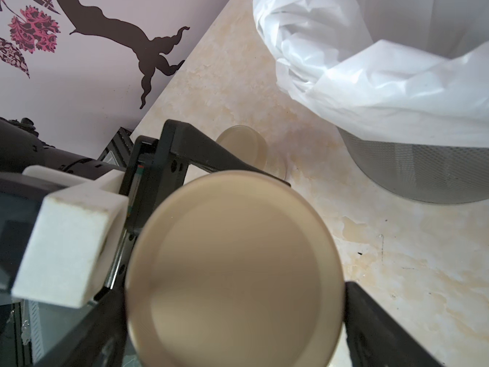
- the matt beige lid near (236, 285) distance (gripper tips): 0.4 in
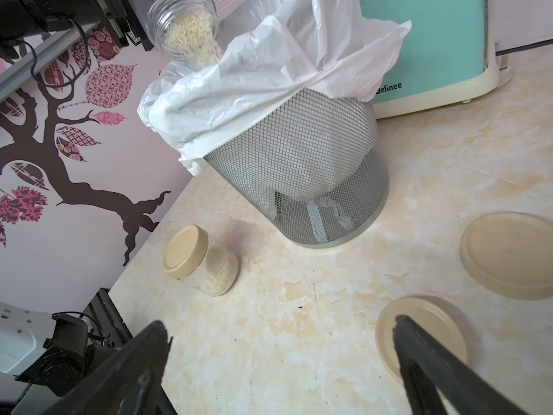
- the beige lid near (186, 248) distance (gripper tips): 12.6 in
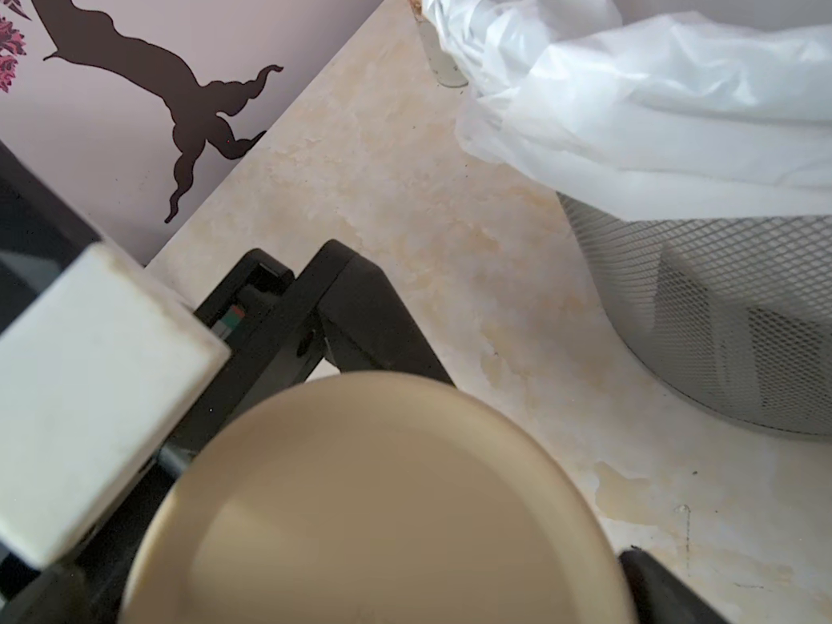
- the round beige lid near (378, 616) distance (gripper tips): 0.6 in
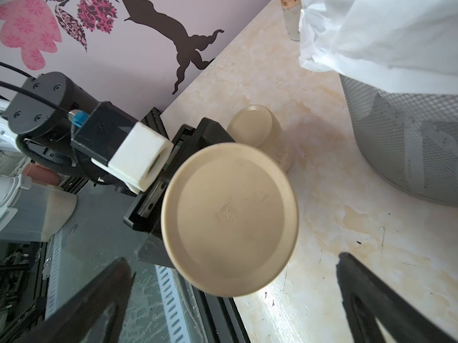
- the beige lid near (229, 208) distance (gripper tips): 1.4 in
